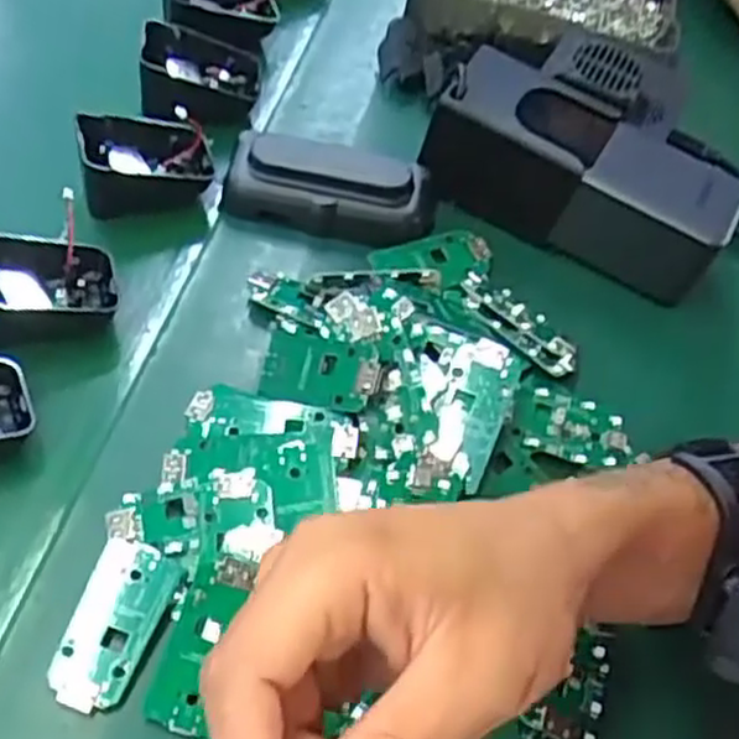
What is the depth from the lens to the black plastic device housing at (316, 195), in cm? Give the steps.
Edges: (227, 171), (435, 209)
Real size across the line of sight ~ 11.0 cm
Apparent size = sqrt((435 - 227)**2 + (209 - 171)**2) = 211 px
Focal length ~ 890 px
Depth = focal length * real size / apparent size = 890 * 11.0 / 211 = 46.4 cm
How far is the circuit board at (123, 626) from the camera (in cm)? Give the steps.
Edges: (151, 546), (74, 710)
Real size across the line of sight ~ 6.8 cm
Apparent size = sqrt((151 - 74)**2 + (710 - 546)**2) = 181 px
Depth = focal length * real size / apparent size = 890 * 6.8 / 181 = 33.4 cm
